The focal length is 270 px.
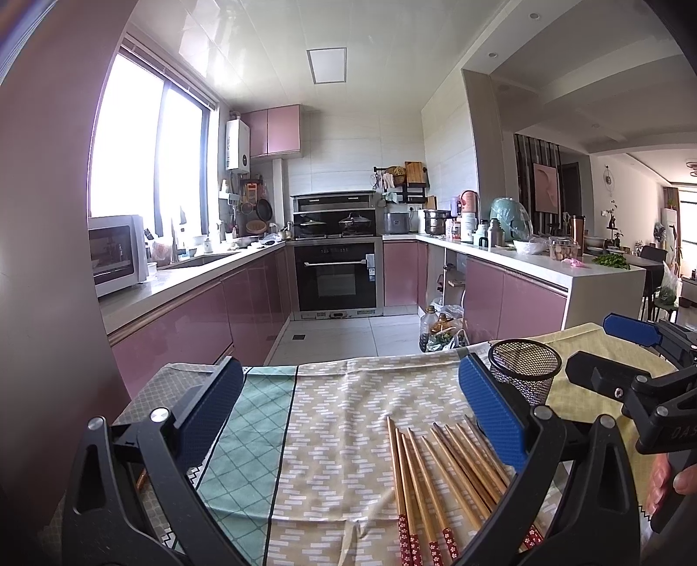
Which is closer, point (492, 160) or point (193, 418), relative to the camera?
point (193, 418)

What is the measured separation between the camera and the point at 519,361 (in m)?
0.265

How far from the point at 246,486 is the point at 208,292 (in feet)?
3.084

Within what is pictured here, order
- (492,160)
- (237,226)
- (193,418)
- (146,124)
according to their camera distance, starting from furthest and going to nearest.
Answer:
(237,226)
(492,160)
(146,124)
(193,418)

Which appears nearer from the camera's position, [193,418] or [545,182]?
[193,418]

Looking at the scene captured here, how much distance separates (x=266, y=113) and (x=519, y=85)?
105.58 inches

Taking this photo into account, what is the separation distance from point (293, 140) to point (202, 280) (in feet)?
7.059

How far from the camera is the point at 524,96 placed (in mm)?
1893

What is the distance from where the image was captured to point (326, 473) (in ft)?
0.723

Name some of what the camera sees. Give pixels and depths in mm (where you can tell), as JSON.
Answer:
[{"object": "empty black mesh cup", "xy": [525, 370]}, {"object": "patterned tablecloth", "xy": [331, 436], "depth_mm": 276}]

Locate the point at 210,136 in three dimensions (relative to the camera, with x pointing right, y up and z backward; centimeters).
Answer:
(-131.6, 136.3, -200.3)

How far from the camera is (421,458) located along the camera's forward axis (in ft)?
0.762

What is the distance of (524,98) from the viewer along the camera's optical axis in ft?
6.367

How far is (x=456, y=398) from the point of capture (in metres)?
0.327

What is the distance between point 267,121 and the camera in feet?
7.982

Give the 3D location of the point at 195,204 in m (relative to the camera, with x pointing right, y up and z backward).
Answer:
(-1.380, 0.688, -2.038)

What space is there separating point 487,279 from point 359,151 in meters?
2.241

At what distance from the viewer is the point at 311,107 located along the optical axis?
2.531 metres
